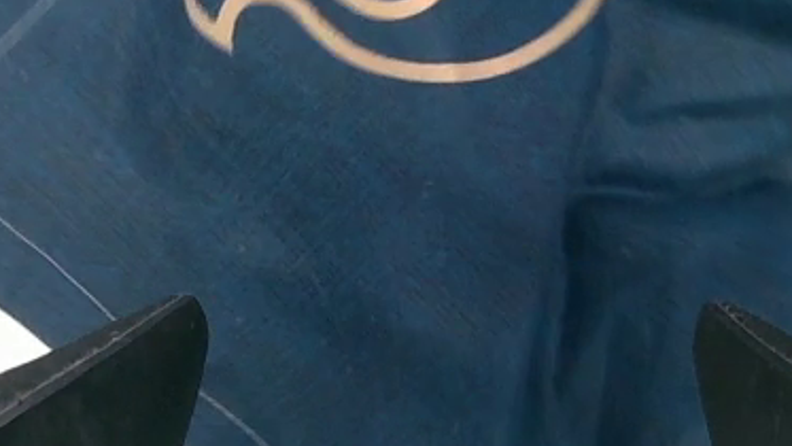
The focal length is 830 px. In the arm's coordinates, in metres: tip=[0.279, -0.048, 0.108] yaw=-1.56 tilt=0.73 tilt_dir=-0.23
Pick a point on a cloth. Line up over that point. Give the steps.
Cloth: pixel (461, 39)
Spot straight below the gripper: (394, 224)
Error right in the picture ≈ 0.020 m
Error up in the picture ≈ 0.053 m
Picture right, in the arm's axes = (cos(yaw), sin(yaw)) = (cos(-1.56), sin(-1.56)) = (0.011, -1.000)
Picture up, in the arm's axes = (-sin(yaw), cos(yaw)) = (1.000, 0.011)
Move = error right × picture right + error up × picture up = 0.020 × (0.011, -1.000) + 0.053 × (1.000, 0.011) = (0.053, -0.019) m
Goal = tip + move = (0.279, -0.048) + (0.053, -0.019) = (0.332, -0.067) m
Distance to move = √(0.053² + (-0.019)²) = 0.056 m
Lined up to begin with (within 0.02 m)? 0.056 ≥ 0.02, so no
